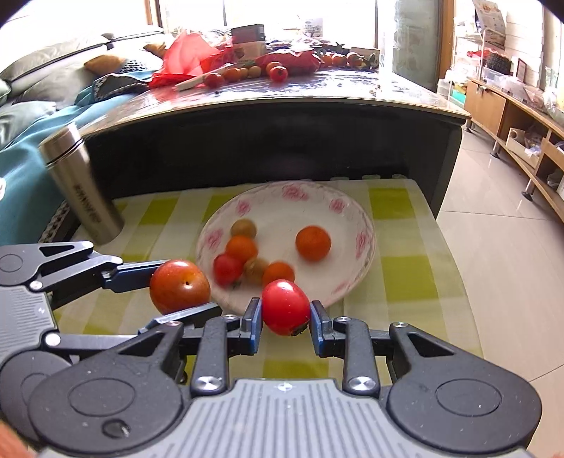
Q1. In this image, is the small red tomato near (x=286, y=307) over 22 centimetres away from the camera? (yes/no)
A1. no

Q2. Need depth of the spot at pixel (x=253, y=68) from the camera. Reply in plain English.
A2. The distance between the lens and the spot at pixel (x=253, y=68) is 43.1 centimetres.

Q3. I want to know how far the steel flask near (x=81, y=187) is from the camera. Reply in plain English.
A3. The steel flask near (x=81, y=187) has a depth from the camera of 27.4 centimetres.

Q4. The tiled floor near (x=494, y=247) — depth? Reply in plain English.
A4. From the lens, the tiled floor near (x=494, y=247) is about 65.9 centimetres away.

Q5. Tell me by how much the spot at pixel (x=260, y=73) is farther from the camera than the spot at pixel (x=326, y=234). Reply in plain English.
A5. The additional distance from the camera to the spot at pixel (x=260, y=73), beyond the spot at pixel (x=326, y=234), is 17.5 centimetres.

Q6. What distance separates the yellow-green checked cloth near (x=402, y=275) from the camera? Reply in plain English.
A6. The yellow-green checked cloth near (x=402, y=275) lies at roughly 25.3 centimetres from the camera.

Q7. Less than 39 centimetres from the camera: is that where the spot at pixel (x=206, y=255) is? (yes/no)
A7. yes

